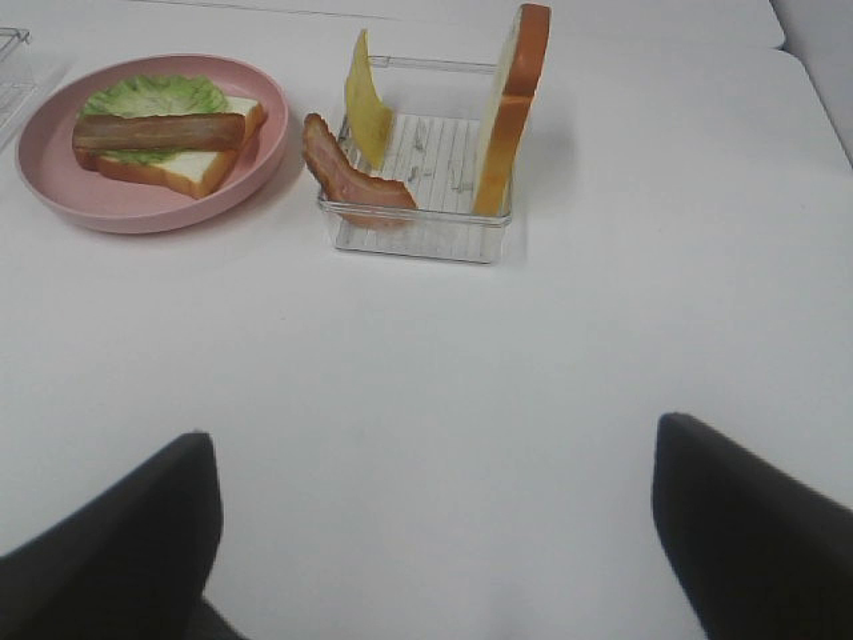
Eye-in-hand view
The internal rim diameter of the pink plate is 19.7 centimetres.
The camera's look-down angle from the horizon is 52°.
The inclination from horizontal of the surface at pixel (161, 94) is 2°.
